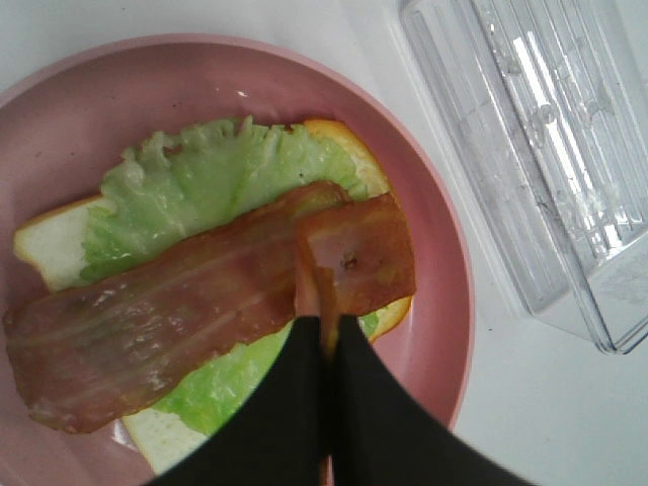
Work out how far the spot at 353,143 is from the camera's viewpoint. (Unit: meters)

approximately 0.201 meters

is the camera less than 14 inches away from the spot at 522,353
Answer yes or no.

yes

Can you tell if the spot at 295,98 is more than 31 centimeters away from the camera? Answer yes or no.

no

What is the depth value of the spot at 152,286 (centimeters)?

approximately 16.6 centimeters

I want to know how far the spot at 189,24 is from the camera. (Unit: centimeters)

approximately 20.4 centimeters

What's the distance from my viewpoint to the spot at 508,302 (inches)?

approximately 10.5 inches

